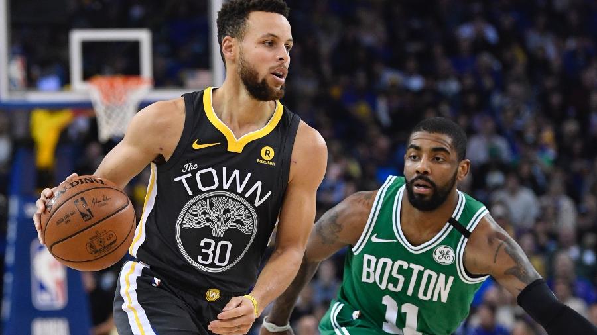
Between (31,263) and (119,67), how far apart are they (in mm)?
4681

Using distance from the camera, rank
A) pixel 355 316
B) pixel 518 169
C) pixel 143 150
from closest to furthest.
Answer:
pixel 143 150 < pixel 355 316 < pixel 518 169

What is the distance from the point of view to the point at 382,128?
27933 millimetres

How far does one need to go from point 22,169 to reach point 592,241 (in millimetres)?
9364

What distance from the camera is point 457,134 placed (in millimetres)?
9309

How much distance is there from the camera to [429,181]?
9141mm

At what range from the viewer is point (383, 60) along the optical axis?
30.5 meters

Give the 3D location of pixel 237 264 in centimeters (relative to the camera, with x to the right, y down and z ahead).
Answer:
(-28, 45, 810)

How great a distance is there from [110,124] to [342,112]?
40.5 ft

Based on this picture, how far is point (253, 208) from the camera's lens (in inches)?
316

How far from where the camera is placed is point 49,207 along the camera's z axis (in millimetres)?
7845

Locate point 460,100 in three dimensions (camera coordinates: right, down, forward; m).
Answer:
(2.71, -1.13, 29.26)

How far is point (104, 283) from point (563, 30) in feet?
51.5

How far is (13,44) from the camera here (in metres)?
23.7

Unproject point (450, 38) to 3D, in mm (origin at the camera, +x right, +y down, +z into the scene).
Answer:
(2753, -2356, 31715)

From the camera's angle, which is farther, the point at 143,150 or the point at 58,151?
the point at 58,151

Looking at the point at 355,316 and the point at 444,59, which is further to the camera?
the point at 444,59

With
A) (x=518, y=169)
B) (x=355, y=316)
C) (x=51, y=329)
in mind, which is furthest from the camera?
(x=518, y=169)

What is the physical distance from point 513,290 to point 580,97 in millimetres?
21886

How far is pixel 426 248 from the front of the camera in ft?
30.5

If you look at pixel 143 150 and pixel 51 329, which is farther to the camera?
pixel 51 329

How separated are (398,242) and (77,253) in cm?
218

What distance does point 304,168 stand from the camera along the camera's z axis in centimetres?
823
